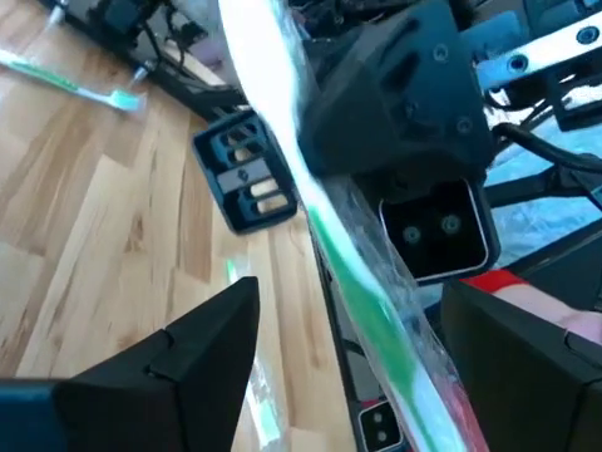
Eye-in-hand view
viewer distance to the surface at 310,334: 497 mm
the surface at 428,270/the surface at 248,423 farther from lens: the surface at 248,423
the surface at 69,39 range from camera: 497 mm
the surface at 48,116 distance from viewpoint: 394 mm
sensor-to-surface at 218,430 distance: 76 mm
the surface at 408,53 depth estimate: 130 mm
